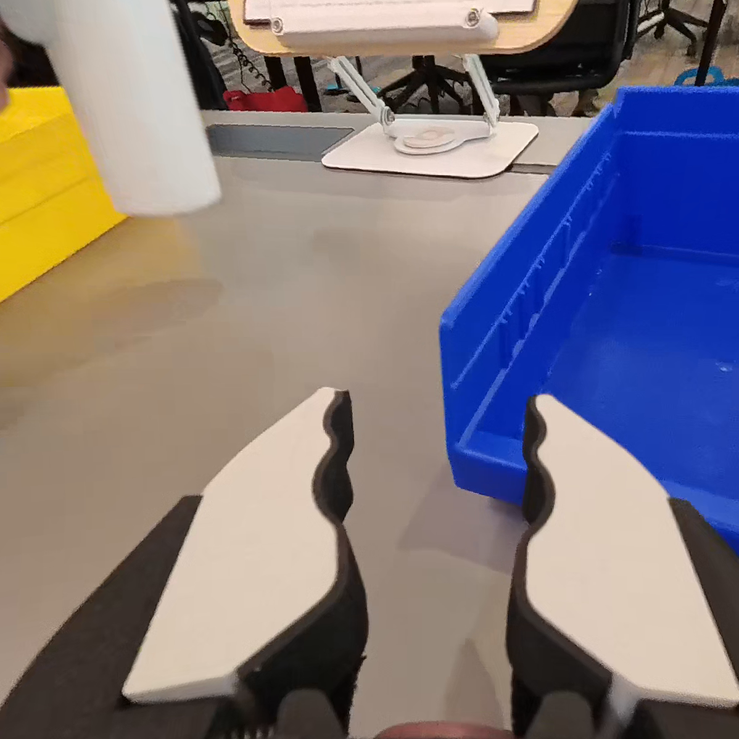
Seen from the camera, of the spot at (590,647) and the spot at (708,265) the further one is the spot at (708,265).
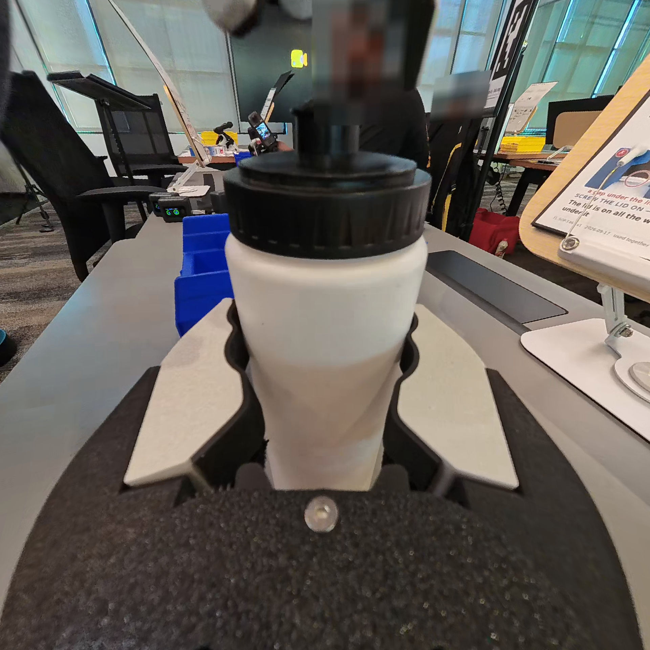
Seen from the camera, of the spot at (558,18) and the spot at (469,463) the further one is the spot at (558,18).
